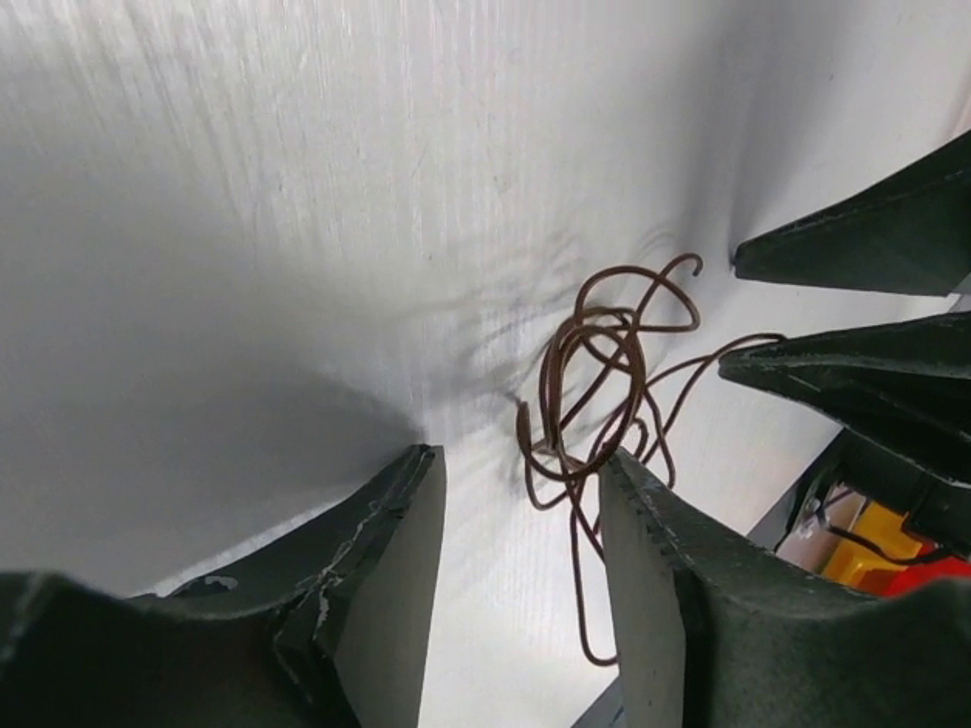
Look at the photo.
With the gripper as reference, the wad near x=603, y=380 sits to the right.
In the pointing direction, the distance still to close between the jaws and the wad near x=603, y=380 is 4.5 cm.
